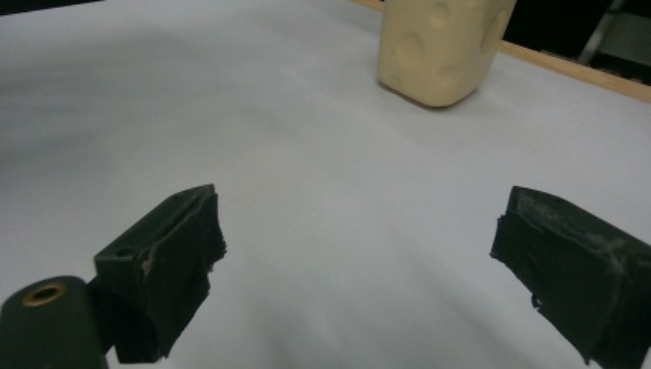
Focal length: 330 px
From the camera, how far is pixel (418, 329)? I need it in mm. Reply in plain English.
Approximately 157 millimeters.
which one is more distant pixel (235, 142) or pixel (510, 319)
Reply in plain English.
Pixel (235, 142) is the farther one.
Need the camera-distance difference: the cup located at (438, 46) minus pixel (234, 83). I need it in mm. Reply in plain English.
About -62 millimeters.
